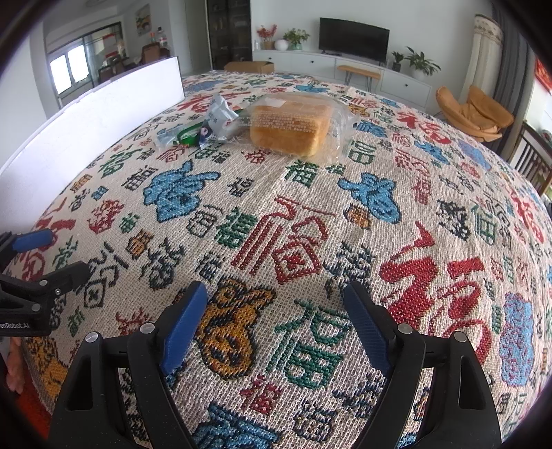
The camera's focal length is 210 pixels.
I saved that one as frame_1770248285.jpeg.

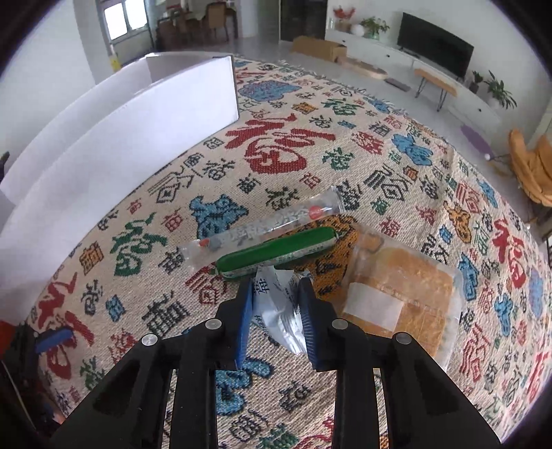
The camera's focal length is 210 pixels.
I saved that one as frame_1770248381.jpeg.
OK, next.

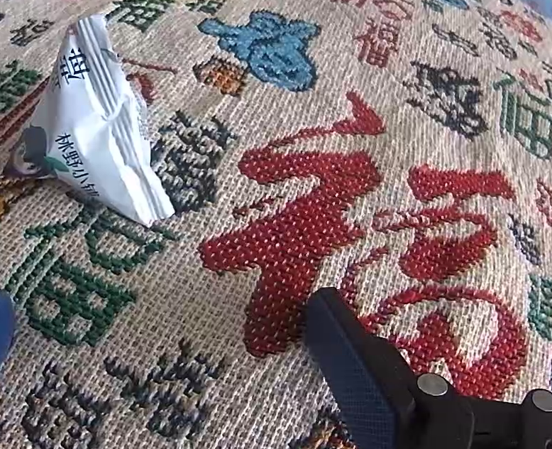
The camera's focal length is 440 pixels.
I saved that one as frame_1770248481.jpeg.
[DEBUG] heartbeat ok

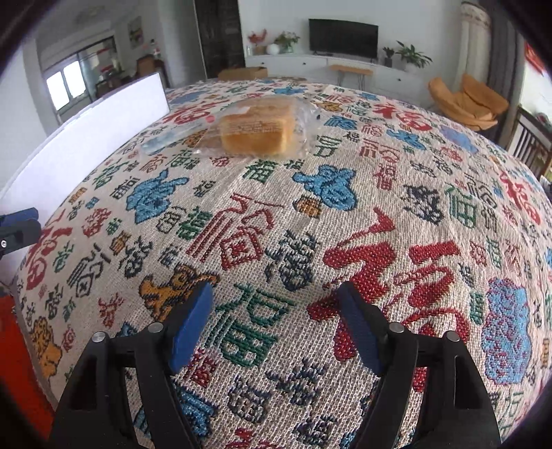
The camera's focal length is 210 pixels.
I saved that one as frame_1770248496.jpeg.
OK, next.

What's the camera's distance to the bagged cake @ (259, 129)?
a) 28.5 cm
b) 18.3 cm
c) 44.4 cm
b)
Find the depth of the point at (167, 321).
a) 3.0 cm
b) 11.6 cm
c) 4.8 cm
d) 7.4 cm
d)
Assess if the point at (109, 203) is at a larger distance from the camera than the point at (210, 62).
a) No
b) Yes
a)
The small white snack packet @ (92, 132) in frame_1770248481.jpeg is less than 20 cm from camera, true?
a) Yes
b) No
a)
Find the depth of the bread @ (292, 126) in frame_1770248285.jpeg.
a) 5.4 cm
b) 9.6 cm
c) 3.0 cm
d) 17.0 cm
d)
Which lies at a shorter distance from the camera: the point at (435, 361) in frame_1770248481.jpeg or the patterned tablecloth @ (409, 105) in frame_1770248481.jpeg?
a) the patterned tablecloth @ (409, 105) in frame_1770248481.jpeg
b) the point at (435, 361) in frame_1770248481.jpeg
b)
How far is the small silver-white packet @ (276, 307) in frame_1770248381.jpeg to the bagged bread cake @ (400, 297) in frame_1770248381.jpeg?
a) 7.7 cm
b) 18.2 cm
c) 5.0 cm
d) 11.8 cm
a)
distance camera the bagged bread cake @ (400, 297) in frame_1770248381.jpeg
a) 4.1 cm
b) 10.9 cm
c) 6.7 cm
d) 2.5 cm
b)
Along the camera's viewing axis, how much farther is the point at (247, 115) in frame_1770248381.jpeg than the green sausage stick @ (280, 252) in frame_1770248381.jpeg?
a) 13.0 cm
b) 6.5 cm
a)
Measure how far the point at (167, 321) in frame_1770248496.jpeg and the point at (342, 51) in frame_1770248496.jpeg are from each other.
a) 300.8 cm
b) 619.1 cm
a)
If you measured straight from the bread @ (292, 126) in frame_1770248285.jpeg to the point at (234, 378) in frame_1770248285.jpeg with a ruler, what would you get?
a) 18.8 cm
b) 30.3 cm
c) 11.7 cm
a)
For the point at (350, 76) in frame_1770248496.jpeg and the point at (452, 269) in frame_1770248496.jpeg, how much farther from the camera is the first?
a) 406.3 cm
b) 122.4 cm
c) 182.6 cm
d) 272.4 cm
c)
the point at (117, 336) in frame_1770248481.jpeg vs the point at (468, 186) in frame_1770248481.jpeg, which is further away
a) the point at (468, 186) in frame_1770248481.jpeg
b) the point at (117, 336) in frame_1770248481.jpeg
a)
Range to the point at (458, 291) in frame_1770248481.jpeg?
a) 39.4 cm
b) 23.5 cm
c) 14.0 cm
c)
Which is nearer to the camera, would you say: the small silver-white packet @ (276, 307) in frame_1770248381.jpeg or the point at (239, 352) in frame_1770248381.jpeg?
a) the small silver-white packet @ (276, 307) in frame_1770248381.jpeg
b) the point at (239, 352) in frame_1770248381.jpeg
b)
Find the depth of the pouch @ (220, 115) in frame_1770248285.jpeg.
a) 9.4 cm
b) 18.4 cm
b)
